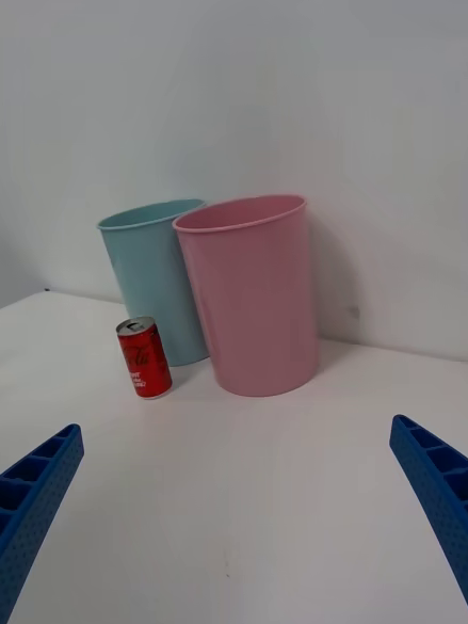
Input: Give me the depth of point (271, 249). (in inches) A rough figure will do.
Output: Around 18in.
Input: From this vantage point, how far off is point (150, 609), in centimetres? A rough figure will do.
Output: Around 31cm.
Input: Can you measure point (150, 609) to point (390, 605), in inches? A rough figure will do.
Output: Around 7in.
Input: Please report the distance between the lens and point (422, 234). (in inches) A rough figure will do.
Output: Around 19in.
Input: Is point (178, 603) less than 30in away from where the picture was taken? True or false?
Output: True.
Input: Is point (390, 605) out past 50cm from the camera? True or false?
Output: False.
